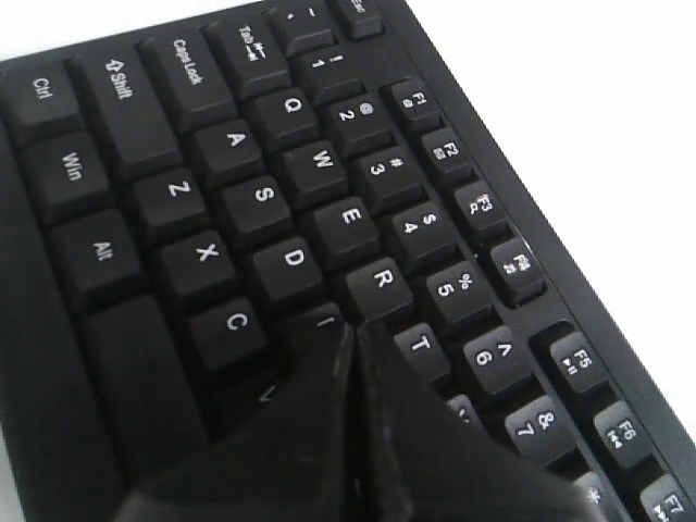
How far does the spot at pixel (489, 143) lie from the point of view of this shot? 16.1 centimetres.
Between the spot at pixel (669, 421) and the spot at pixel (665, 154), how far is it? 11.0 centimetres.
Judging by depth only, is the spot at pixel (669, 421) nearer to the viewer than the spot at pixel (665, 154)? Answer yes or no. Yes.
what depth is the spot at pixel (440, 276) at 13.9 centimetres.
